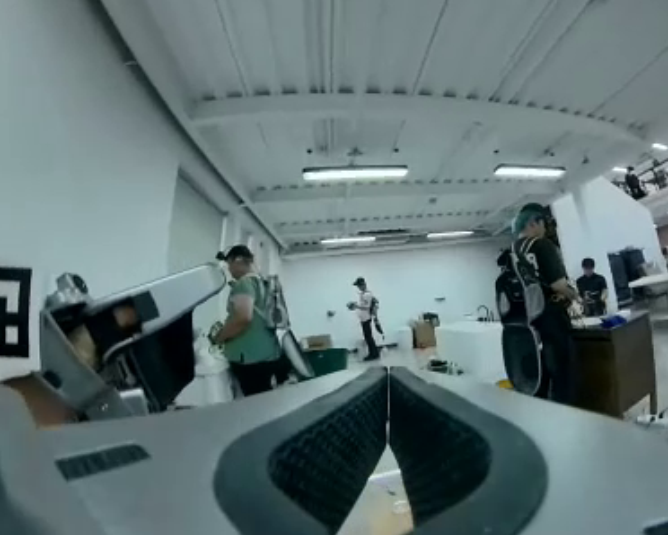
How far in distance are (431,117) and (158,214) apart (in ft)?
8.321

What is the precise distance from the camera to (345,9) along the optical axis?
1.302 meters

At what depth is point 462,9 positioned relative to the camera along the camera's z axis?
46.93 inches

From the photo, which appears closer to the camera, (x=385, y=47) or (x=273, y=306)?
(x=385, y=47)

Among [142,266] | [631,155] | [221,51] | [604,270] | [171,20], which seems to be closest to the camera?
[171,20]

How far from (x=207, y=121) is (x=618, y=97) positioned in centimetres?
429.5

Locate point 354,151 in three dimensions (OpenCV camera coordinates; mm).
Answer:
(172, -1092, 2423)

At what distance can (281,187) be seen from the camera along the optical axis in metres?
3.965

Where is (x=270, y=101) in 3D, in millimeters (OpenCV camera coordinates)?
(-593, -1392, 2087)

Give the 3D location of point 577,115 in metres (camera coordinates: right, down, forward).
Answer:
(2.756, -1.719, 2.048)

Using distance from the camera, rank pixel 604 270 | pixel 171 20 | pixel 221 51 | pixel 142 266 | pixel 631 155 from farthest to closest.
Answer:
pixel 604 270 > pixel 631 155 > pixel 142 266 > pixel 221 51 > pixel 171 20

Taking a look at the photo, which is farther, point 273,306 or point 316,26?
point 273,306

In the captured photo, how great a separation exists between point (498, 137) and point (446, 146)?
0.674 metres

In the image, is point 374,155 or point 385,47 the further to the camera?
point 374,155

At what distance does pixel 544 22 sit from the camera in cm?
111.2

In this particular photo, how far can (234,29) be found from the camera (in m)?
1.440

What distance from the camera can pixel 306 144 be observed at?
288.7 centimetres

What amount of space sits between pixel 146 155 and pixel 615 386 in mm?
3617

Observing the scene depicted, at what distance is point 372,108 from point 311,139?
3.024 feet

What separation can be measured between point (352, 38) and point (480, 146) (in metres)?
2.240

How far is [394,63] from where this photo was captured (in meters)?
1.744

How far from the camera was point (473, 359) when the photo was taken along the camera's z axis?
3447 millimetres

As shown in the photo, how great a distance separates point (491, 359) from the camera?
129.71 inches
